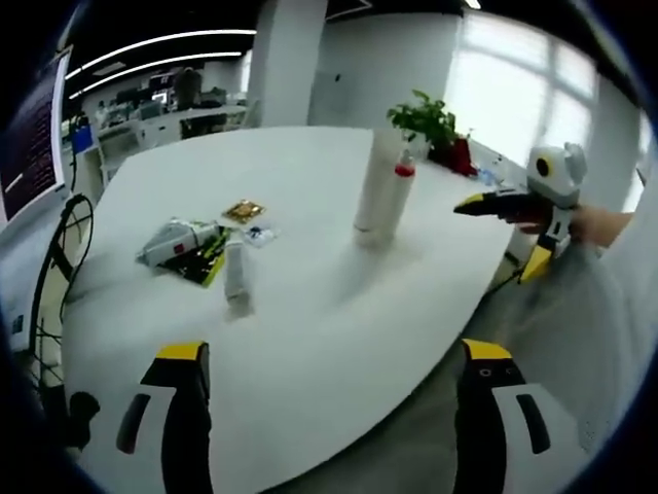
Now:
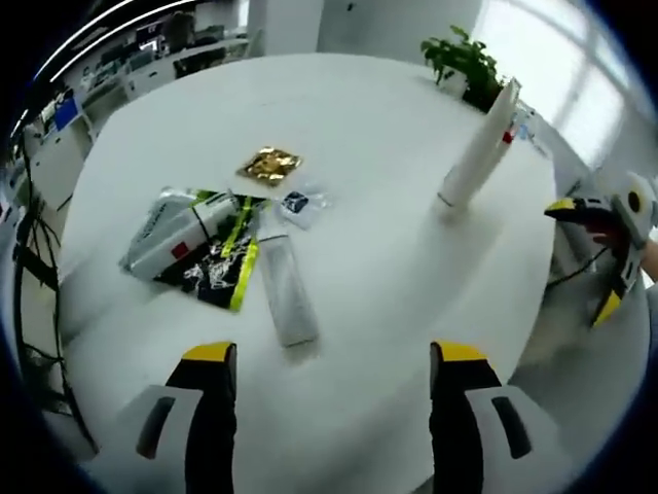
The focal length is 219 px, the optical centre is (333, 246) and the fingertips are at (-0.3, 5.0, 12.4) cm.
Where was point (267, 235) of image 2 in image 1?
[232, 242]
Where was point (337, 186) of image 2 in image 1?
[287, 225]
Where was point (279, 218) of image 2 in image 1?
[242, 238]
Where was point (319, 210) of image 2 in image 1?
[270, 238]
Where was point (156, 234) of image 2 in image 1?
[164, 237]
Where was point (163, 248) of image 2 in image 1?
[168, 244]
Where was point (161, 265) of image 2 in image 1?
[165, 256]
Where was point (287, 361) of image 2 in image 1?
[228, 317]
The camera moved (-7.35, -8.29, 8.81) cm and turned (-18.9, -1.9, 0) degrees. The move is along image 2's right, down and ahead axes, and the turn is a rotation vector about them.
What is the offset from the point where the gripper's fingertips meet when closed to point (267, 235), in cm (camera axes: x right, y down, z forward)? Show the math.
In image 1: (232, 242)
Lens distortion: small
Without the rotation = (232, 242) rotated by (18.9, 1.9, 0) degrees = (235, 167)
Parallax in y = 167 - 235 = -68 px
Pixels from centre = 167 - 246 = -79 px
Depth = (focal length * move down - pixels from centre * move ahead) / parallax = (219 * (-8.29) - (-79) * 8.81) / (-68) = (-1815.51 - (-695.99)) / (-68) = -1119.52 / (-68) = 16.5 cm
Right of the camera = (x - centre x) * depth / focal length = (267 - 333) * 16.5 / 219 = -5.0 cm
Down from the camera = (y - centre y) * depth / focal length = (235 - 246) * 16.5 / 219 = -0.8 cm
Offset = (right, down, depth) - fingertips = (-5.0, -0.8, 16.5) - (-0.3, 5.0, 12.4) = (-4.7, -5.8, 4.1) cm
If I closed now, would that point be between the fingertips? no
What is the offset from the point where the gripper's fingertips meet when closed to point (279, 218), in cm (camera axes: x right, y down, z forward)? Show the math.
In image 1: (242, 238)
Lens distortion: small
Without the rotation = (242, 238) rotated by (18.9, 1.9, 0) degrees = (244, 163)
Parallax in y = 163 - 218 = -55 px
Pixels from centre = 163 - 246 = -83 px
Depth = (focal length * move down - pixels from centre * move ahead) / parallax = (219 * (-8.29) - (-83) * 8.81) / (-55) = (-1815.51 - (-731.23)) / (-55) = -1084.28 / (-55) = 19.7 cm
Right of the camera: about -5.1 cm
Down from the camera: about -2.5 cm
Offset = (right, down, depth) - fingertips = (-5.1, -2.5, 19.7) - (-0.3, 5.0, 12.4) = (-4.8, -7.5, 7.3) cm
If I closed now, would that point be between the fingertips? no
